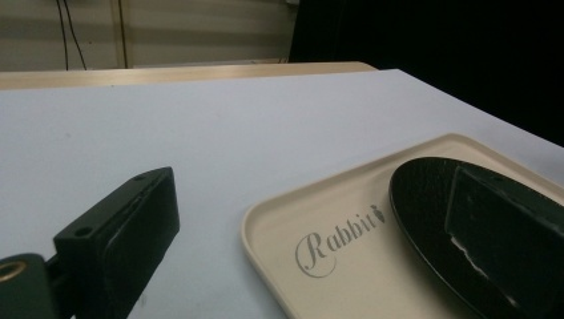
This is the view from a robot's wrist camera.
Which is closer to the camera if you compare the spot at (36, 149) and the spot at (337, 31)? spot at (36, 149)
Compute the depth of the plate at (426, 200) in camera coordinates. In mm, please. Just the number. 257
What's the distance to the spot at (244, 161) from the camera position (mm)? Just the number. 270
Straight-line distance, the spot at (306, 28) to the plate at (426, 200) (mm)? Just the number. 1438
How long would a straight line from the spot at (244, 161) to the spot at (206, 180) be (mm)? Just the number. 44
